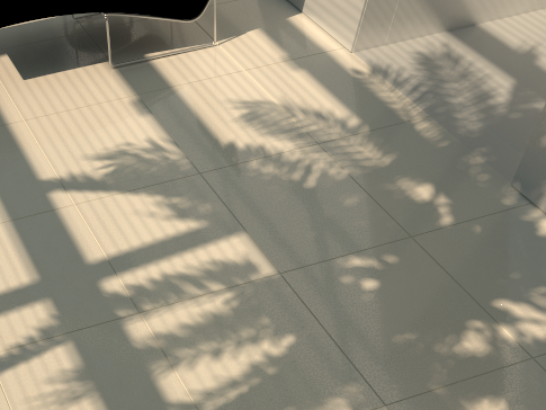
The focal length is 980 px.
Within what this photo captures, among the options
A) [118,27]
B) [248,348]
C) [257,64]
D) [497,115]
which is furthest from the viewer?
[118,27]

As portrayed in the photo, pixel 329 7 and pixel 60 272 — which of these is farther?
pixel 329 7

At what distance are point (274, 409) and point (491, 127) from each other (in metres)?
2.99

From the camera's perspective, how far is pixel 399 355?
4929 millimetres

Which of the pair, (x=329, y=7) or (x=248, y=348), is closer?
(x=248, y=348)

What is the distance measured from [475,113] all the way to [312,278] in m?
2.13

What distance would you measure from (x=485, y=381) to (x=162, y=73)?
12.1ft

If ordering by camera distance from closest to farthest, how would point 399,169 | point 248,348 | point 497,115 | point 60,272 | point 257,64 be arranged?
1. point 248,348
2. point 60,272
3. point 399,169
4. point 497,115
5. point 257,64

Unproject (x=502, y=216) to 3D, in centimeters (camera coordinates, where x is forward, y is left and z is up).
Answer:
(597, -131, -9)

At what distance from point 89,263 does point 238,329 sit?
1.02 metres

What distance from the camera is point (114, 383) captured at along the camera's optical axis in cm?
470

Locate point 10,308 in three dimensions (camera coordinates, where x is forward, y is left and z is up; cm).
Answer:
(517, 139, -52)

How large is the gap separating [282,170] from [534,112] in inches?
71.1

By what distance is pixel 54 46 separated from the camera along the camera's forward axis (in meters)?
7.81

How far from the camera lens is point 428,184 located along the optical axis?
6255 millimetres

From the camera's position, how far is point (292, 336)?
5035 mm

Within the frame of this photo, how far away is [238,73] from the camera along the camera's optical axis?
745cm

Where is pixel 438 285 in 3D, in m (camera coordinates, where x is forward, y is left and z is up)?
(5.42, -0.88, -0.43)

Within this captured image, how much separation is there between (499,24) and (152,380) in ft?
15.1

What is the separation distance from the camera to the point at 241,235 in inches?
227

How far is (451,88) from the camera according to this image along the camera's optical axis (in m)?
7.28

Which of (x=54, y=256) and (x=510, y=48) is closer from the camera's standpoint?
(x=54, y=256)

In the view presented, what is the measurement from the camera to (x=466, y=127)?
6.83 metres
